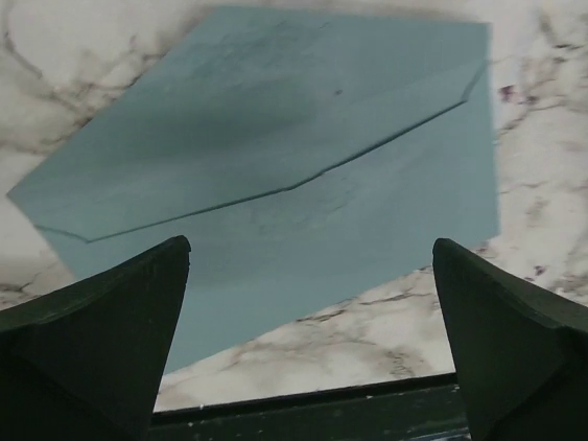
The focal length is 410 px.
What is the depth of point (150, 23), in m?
0.15
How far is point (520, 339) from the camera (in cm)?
8.3
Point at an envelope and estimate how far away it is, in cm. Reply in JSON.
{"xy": [310, 143], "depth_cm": 19.3}
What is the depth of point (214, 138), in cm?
18.0
